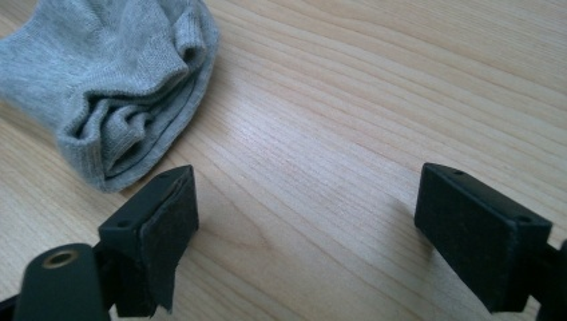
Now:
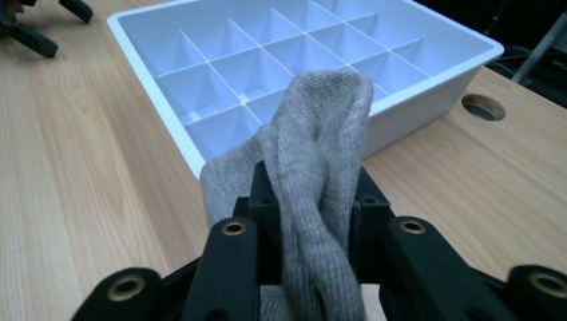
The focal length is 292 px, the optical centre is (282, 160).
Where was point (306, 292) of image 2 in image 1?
moved
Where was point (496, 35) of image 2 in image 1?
out of view
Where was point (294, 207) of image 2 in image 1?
moved
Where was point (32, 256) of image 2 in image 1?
out of view
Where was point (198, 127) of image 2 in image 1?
out of view
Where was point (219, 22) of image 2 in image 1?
out of view
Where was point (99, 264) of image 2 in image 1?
out of view
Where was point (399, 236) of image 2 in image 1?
on the gripper
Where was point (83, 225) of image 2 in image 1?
out of view
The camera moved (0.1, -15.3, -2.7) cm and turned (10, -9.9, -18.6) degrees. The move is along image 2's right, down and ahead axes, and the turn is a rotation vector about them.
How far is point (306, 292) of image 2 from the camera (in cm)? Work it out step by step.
Same point in image 1: it moved, so can't triangulate
Depth by eye ≈ 7.3 cm
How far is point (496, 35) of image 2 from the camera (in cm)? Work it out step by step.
Same point in image 1: out of view, so can't triangulate
Depth by eye ≈ 174.8 cm
